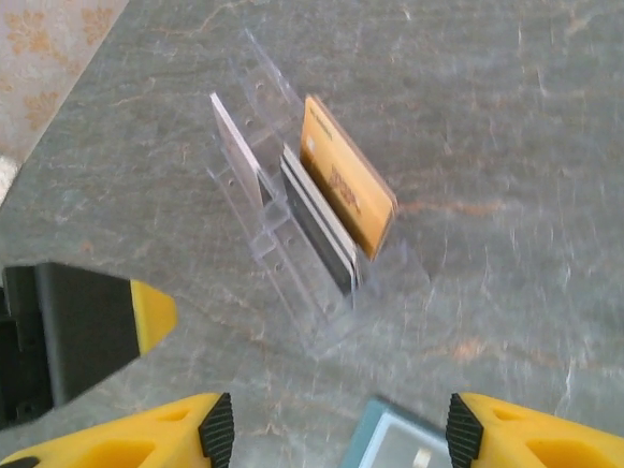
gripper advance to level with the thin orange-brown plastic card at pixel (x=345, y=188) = 0.15 meters.
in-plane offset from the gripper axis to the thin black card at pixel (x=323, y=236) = 0.01 meters left, then 0.02 meters down.
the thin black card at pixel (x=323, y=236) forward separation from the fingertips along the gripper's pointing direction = 0.15 meters.
